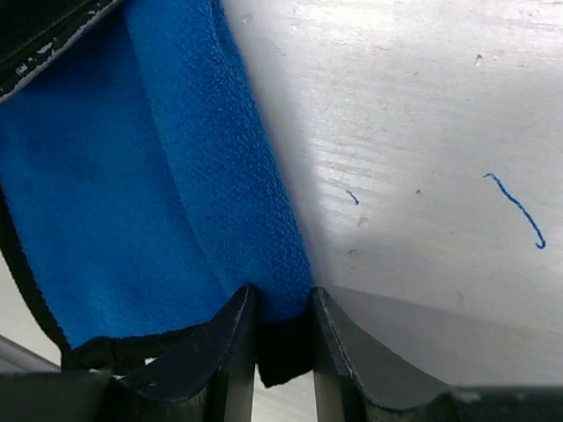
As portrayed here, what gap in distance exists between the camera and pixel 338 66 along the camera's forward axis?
12.9 centimetres

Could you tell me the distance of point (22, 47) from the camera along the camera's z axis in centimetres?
11.7

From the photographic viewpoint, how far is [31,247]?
0.18 metres

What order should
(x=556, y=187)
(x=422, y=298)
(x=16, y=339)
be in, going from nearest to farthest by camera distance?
(x=556, y=187), (x=422, y=298), (x=16, y=339)

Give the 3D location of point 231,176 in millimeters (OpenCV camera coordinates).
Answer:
(-15, -10, 137)

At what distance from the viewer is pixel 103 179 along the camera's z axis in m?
0.16

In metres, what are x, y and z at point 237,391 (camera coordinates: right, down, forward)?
(-0.010, 0.041, 0.100)

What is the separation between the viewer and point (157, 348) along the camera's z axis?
0.17m

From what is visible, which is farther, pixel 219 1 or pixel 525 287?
pixel 219 1

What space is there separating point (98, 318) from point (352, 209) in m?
0.11

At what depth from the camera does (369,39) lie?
123 mm

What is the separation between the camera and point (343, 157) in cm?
13.5

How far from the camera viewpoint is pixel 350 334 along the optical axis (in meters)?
0.10

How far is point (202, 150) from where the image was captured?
0.448 feet

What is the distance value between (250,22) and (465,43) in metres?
0.06

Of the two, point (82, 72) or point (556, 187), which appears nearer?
point (556, 187)

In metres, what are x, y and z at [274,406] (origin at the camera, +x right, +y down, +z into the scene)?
(-0.003, 0.077, 0.173)

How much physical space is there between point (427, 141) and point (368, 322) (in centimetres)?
6.0

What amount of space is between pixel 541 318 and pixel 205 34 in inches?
4.81

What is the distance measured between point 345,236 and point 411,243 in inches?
0.80

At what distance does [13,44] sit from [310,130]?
0.08 meters

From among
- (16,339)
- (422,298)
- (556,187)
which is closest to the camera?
(556,187)
